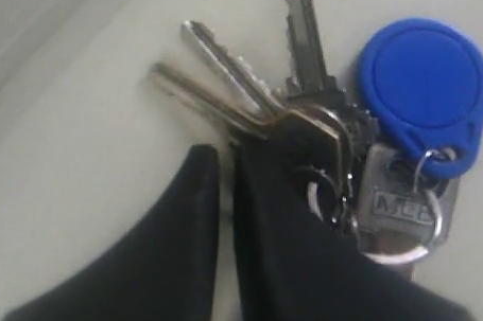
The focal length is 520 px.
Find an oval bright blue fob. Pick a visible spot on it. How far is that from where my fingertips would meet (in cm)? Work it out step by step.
Where the fingertips would meet: at (233, 226), depth ≈ 12.0 cm
Oval bright blue fob: at (425, 89), depth ≈ 12.0 cm
Forward = object depth - fingertip depth = 12.0 - 12.0 = 0.0 cm
Right of the fingertips ≈ 4.4 cm
Down from the fingertips ≈ -3.1 cm
Straight-line distance = √(forward² + right² + down²) = √(0.0² + 4.4² + (-3.1)²) = 5.4 cm
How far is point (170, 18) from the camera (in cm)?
13.5
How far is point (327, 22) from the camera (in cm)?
13.4
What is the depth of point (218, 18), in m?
0.134
